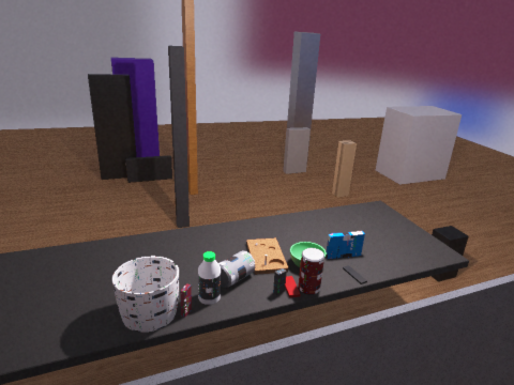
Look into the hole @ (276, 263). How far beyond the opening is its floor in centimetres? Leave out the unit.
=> 1.3
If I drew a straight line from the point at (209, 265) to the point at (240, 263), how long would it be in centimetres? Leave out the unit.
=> 12.9
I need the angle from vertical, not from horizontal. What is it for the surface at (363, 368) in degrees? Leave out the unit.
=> 0
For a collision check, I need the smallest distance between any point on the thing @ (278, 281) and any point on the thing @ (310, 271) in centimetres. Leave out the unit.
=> 4.2
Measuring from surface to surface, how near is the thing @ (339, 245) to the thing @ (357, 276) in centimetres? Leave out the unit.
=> 5.4
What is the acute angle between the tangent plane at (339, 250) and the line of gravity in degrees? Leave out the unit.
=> 0
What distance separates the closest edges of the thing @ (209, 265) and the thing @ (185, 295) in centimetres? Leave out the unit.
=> 3.7
